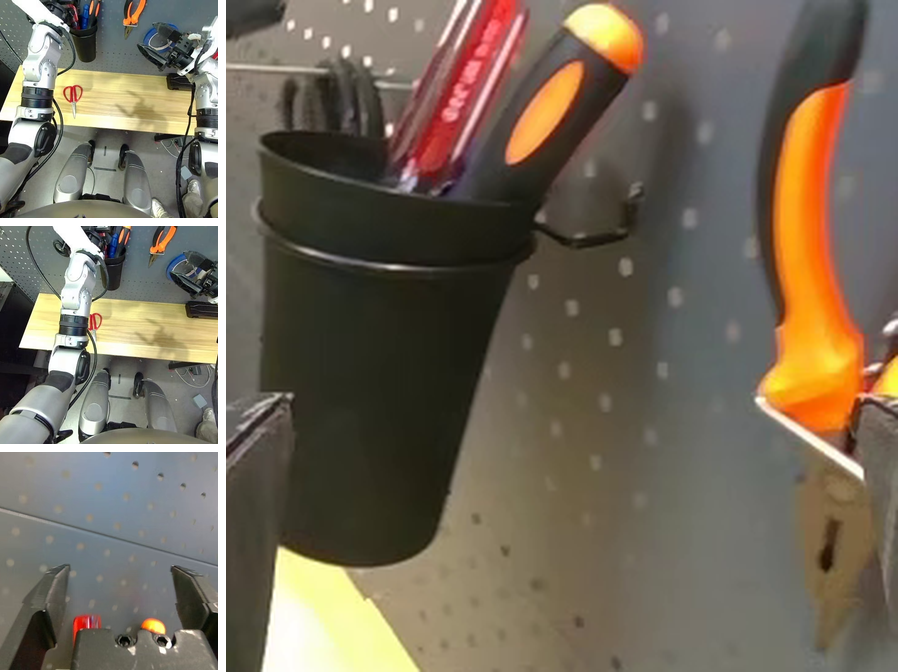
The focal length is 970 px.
Q1. How far away does the surface at (413, 668) sit from the point where this was shot? Round it. Tell me briefly.
A1. The depth of the surface at (413, 668) is 52 centimetres.

Q2. Please report the distance between the lens and the surface at (742, 221). Round it. Use a full sentence.
A2. Looking through the camera, the surface at (742, 221) is about 27 centimetres away.

Q3. How distant is the slim red-handled screwdriver at (452, 79) from the surface at (742, 221)? Round it. Use a full sentence.
A3. The slim red-handled screwdriver at (452, 79) lies at a distance from the surface at (742, 221) of about 10 centimetres.

Q4. Give me the depth of the slim red-handled screwdriver at (452, 79). Round it. Use a full sentence.
A4. The distance from the camera to the slim red-handled screwdriver at (452, 79) is 29 centimetres.

Q5. Give the depth of the surface at (302, 106) relative to the camera. Round it. Use a full sentence.
A5. The surface at (302, 106) has a depth from the camera of 40 centimetres.

Q6. At what distance from the camera does the surface at (632, 211) appear? Round it. Tell me briefly.
A6. The surface at (632, 211) sits 30 centimetres from the camera.

Q7. Please report the distance between the lens and the surface at (852, 541). Round it. Use a full sentence.
A7. Measured from the camera, the surface at (852, 541) is 23 centimetres away.

Q8. I want to know how far the surface at (511, 560) is from the camera. Round it. Use a full sentence.
A8. Measured from the camera, the surface at (511, 560) is 41 centimetres away.

